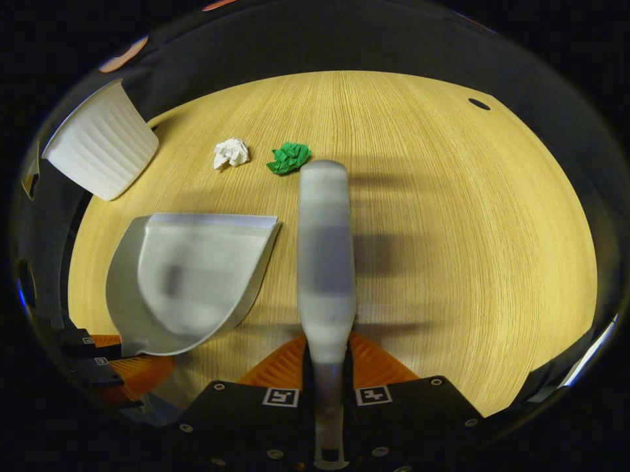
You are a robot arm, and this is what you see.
1. depth from camera for the small broom near (x=325, y=255)
Measure in millimetres. Tell me briefly.
110 millimetres.
2. farther from camera: pixel (x=455, y=285) than the dustpan near (x=194, y=275)? Answer yes or no.
No.
3. Kindly provide the distance between the green ball near (x=289, y=158) and the small broom near (x=325, y=255). Measure in millimetres. Tell me briefly.
Roughly 138 millimetres in a straight line.
4. what depth is the green ball near (x=289, y=158) at
Measure in millimetres. Answer in a sentence.
That's 199 millimetres.
5. Work out which of pixel (x=481, y=325) and pixel (x=471, y=183) is closer to the camera. Answer in a sentence.
Pixel (x=481, y=325) is in front.
6. Which of pixel (x=439, y=173) or pixel (x=348, y=114) is the shorter distance from the camera? Answer in a sentence.
Pixel (x=439, y=173) is nearer.
7. Given pixel (x=354, y=109) and pixel (x=333, y=85), return the one closer to the camera. Tell me briefly.
pixel (x=354, y=109)
8. So how far is the dustpan near (x=194, y=275) from pixel (x=348, y=114) (millimetres)? Tell me briefly.
Roughly 300 millimetres.
